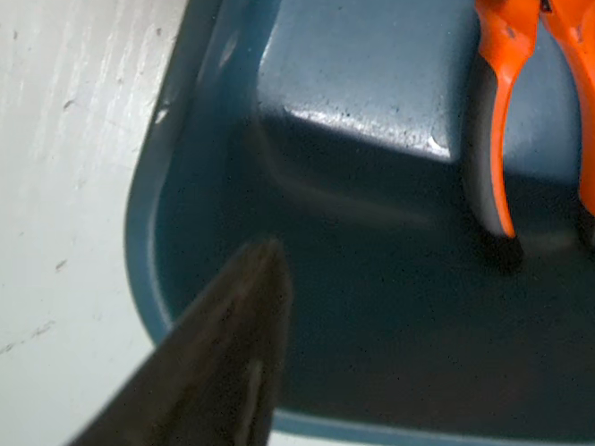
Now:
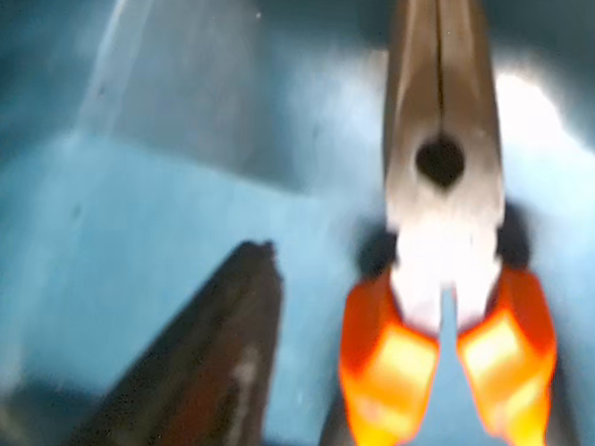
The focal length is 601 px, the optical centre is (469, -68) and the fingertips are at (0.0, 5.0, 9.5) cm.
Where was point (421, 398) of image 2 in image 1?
[533, 24]
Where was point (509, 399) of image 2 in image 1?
[579, 20]
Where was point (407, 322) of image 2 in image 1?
out of view
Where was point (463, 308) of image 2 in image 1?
out of view
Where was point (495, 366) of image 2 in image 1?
[570, 0]
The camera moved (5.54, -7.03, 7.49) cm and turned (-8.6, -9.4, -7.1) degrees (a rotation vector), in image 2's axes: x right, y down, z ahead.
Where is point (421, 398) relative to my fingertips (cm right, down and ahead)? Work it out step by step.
Match in image 1: (533, 24)
Lens distortion: small
Without the rotation = (533, 24) rotated by (8.6, 9.4, 7.1) degrees = (627, -52)
Disparity in y = -52 - 398 = -450 px
Pixels from centre = -52 - (-68) = 16 px
Depth = (focal length · move down - pixels from centre · move ahead) / disparity = (601 · (-7.03) - 16 · 7.49) / (-450) = (-4225.03 - 119.84) / (-450) = -4344.87 / (-450) = 9.7 cm
Right of the camera ≈ -0.8 cm
Down from the camera ≈ 7.0 cm
From the fingertips = (right, down, depth) - fingertips = (-0.8, 7.0, 9.7) - (0.0, 5.0, 9.5) = (-0.8, 2.0, 0.2) cm
Between the fingers? no
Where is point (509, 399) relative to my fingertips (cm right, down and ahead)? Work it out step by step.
Match in image 1: (579, 20)
Lens distortion: small
Without the rotation = (579, 20) rotated by (8.6, 9.4, 7.1) degrees = (676, -49)
Disparity in y = -49 - 399 = -448 px
Pixels from centre = -49 - (-68) = 19 px
Depth = (focal length · move down - pixels from centre · move ahead) / disparity = (601 · (-7.03) - 19 · 7.49) / (-448) = (-4225.03 - 142.31) / (-448) = -4367.34 / (-448) = 9.7 cm
Right of the camera ≈ 0.7 cm
Down from the camera ≈ 7.1 cm
From the fingertips = (right, down, depth) - fingertips = (0.7, 7.1, 9.7) - (0.0, 5.0, 9.5) = (0.7, 2.1, 0.2) cm
Between the fingers? no
